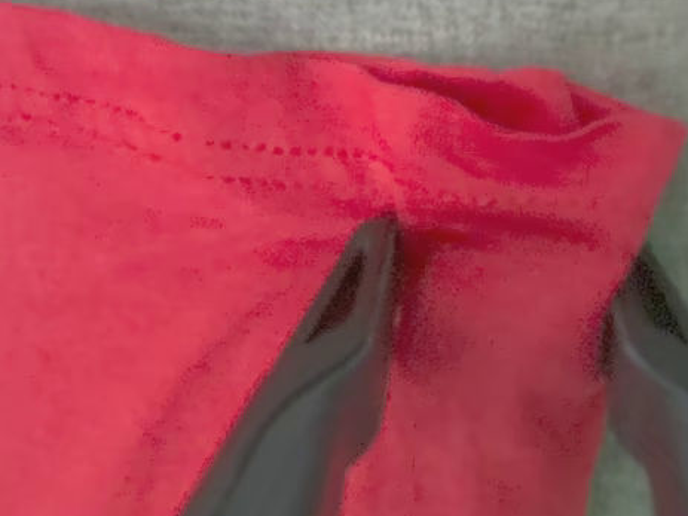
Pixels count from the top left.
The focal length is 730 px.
Checking: how far is pixel x=572, y=86 from pixel x=182, y=350? Answer in a sentence. -> Measured in 3D, the distance from pixel x=572, y=86 to pixel x=182, y=350 is 7.3 cm.
Need depth of pixel x=24, y=39 from the camera. Answer in a sentence. -> The range from the camera to pixel x=24, y=39 is 12.6 cm.
What's the depth to pixel x=412, y=460? Answer in a sentence. -> Pixel x=412, y=460 is at a depth of 10.8 cm.
closest to cam between pixel x=572, y=86 and pixel x=104, y=144? Answer in a sentence. -> Of pixel x=572, y=86 and pixel x=104, y=144, the shallower in depth is pixel x=572, y=86.
Work out how far pixel x=327, y=84 is from the camera's viewpoint. Answer in a sentence. -> The range from the camera to pixel x=327, y=84 is 10.5 cm.
Roughly how far is pixel x=104, y=144 from pixel x=327, y=84 in the actual scene? Answer in a sentence. -> A string stretched from pixel x=104, y=144 to pixel x=327, y=84 would measure 3.9 cm.
I'd like the distance from the camera to pixel x=626, y=204. Answer in a sentence. -> From the lens, pixel x=626, y=204 is about 9.0 cm away.
What's the camera's distance to pixel x=182, y=350? Answer in a sentence. -> From the viewpoint of this photo, pixel x=182, y=350 is 12.2 cm away.
